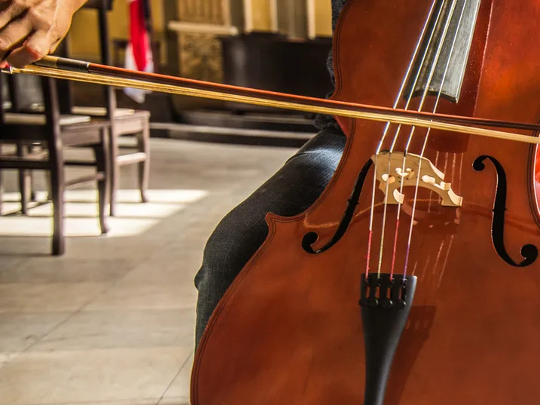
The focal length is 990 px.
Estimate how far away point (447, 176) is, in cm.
102.8
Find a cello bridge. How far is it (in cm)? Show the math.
Position in the image: (408, 176)
Endpoints: (373, 162), (462, 198)
Apparent span = √((462 − 373)² + (198 − 162)²) = 96 px
True span ≈ 9.8 cm
Depth = focal length × true span ÷ apparent span = 990 × 9.8 ÷ 96 = 101.1 cm
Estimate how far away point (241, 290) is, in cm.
100.2
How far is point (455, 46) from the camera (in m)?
1.08
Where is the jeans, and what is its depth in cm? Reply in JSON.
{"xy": [312, 184], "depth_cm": 113.5}
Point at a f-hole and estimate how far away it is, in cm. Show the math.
Position in the image: (499, 216)
Endpoints: (484, 154), (519, 266)
Apparent span = √((519 − 484)² + (266 − 154)²) = 117 px
True span ≈ 11.8 cm
Depth = focal length × true span ÷ apparent span = 990 × 11.8 ÷ 117 = 99.8 cm
